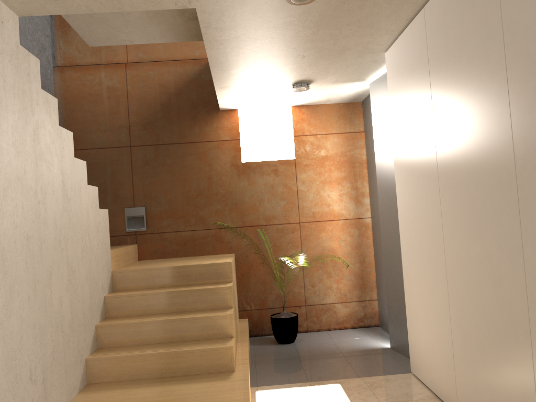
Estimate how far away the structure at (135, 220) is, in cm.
511.1
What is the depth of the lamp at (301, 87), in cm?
441.2
